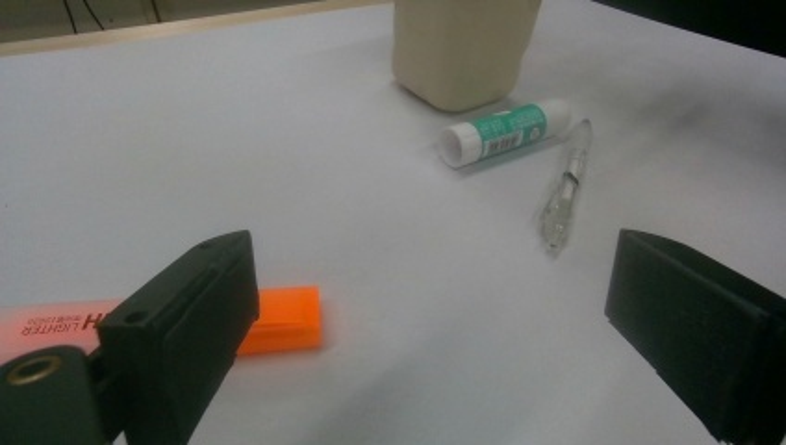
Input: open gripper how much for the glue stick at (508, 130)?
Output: 2.3 cm.
